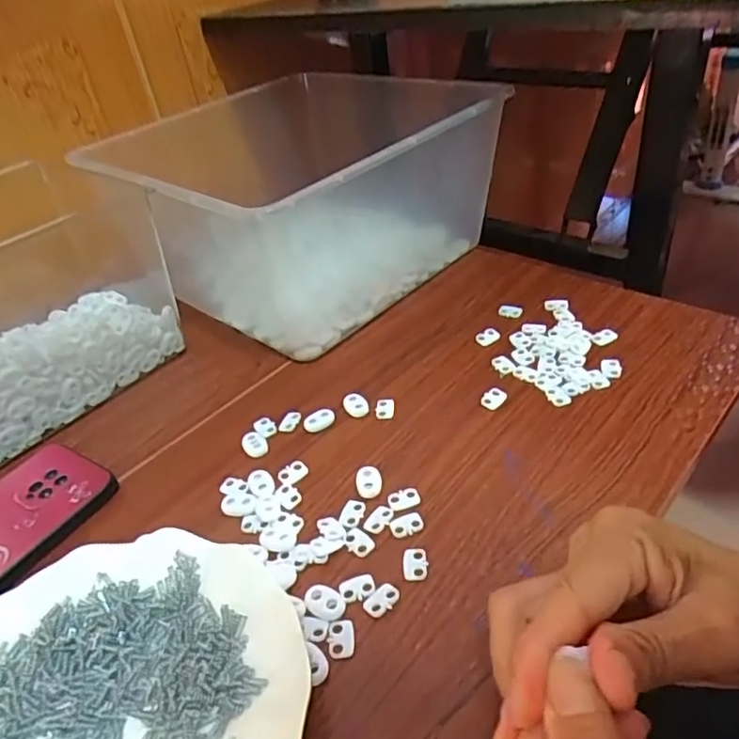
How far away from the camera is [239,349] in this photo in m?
0.507

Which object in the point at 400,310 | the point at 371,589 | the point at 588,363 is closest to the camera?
the point at 371,589

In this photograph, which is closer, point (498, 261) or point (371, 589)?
point (371, 589)

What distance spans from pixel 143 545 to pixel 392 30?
0.497m

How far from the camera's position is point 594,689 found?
0.186 m

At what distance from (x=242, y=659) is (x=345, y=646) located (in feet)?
0.163

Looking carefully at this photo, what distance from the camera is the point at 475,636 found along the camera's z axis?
285 mm

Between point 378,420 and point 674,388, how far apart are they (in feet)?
0.673

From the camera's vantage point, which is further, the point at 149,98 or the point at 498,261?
the point at 149,98

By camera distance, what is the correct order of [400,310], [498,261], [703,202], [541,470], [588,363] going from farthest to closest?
[703,202] > [498,261] > [400,310] > [588,363] > [541,470]

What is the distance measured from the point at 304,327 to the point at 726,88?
1.679m

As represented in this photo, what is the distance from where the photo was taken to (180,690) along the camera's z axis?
0.894 feet

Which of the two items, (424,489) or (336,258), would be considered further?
(336,258)

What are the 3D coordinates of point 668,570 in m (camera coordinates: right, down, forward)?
(0.111, 0.075, 0.218)

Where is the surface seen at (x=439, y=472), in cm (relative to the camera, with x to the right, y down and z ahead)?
(4.4, 6.5, 36.8)

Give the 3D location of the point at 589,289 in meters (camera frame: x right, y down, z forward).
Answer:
(0.191, -0.070, 0.508)

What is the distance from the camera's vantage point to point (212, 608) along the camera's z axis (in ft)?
0.982

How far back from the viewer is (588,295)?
1.631 feet

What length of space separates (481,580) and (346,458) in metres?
0.121

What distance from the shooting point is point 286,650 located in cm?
27.1

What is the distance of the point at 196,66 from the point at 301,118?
0.430 ft

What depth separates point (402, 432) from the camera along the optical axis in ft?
1.321

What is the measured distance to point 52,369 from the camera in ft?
1.411
